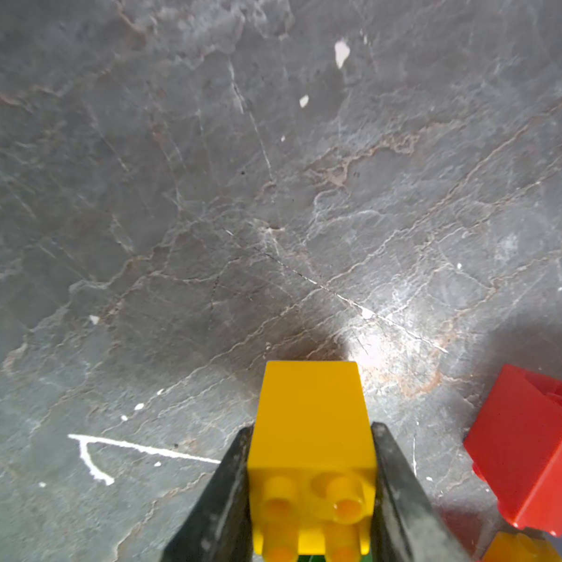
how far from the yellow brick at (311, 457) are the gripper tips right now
0.025 meters
